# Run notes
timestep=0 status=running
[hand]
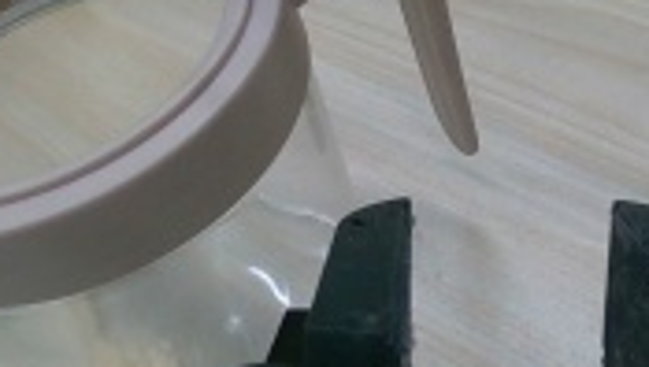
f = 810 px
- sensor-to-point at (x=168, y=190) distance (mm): 113
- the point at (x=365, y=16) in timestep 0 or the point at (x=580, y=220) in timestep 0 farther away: point at (x=365, y=16) in timestep 0
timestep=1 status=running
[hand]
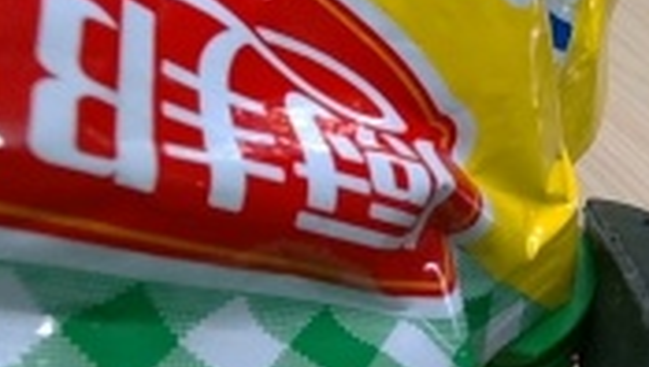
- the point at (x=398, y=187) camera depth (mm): 67
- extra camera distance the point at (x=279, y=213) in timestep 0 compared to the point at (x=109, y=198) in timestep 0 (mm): 111
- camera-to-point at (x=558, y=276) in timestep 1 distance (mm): 85
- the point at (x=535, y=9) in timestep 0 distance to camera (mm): 252
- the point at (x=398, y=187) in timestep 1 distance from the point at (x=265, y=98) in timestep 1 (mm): 13
